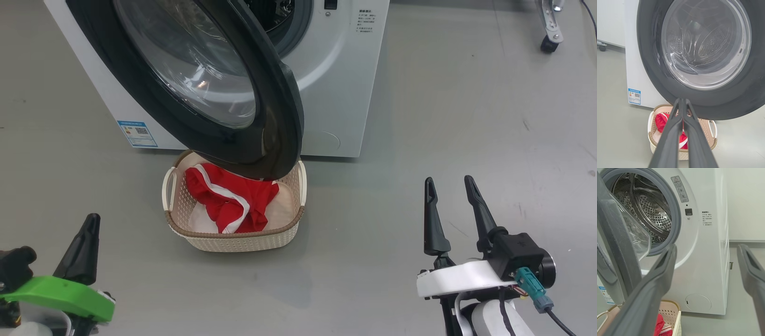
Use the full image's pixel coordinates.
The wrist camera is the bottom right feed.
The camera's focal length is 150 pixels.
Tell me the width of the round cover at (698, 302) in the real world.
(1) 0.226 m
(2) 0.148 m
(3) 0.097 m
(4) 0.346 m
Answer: 3
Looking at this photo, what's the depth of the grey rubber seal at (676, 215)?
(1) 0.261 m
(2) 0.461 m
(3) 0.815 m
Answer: 2
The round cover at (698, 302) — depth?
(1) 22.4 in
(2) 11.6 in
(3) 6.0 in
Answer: 1
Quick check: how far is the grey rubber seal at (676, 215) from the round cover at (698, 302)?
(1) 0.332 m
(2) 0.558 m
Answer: 1
